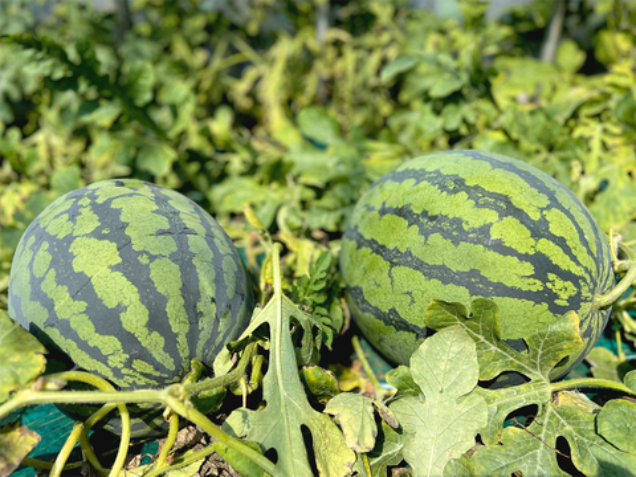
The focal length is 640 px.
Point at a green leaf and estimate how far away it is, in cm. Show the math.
Position in the image: (497, 349)
Edge pixels: (424, 318), (575, 351)
Size in the image = √((575 - 424)² + (351 - 318)²) = 155 px
Physical size ≈ 12.4 cm
Distance from the camera = focal length · physical size / size in the image = 640 · 12.4 / 155 = 51.2 cm
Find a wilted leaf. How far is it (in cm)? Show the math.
Position in the image: (319, 383)
Edge pixels: (304, 366), (333, 396)
Size in the image = √((333 - 304)² + (396 - 366)²) = 42 px
Physical size ≈ 3.5 cm
Distance from the camera = focal length · physical size / size in the image = 640 · 3.5 / 42 = 53.3 cm
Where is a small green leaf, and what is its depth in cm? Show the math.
Position in the image: (354, 420)
Edge pixels: (341, 394), (370, 449)
Size in the image = √((370 - 341)² + (449 - 394)²) = 62 px
Physical size ≈ 4.8 cm
Distance from the camera = focal length · physical size / size in the image = 640 · 4.8 / 62 = 49.5 cm
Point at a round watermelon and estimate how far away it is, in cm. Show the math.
Position in the image: (472, 249)
Edge pixels: (342, 247), (610, 255)
Size in the image = √((610 - 342)² + (255 - 247)²) = 268 px
Physical size ≈ 22.5 cm
Distance from the camera = focal length · physical size / size in the image = 640 · 22.5 / 268 = 53.7 cm
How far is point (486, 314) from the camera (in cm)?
49.9
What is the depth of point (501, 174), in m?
0.557
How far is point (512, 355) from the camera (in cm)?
52.5
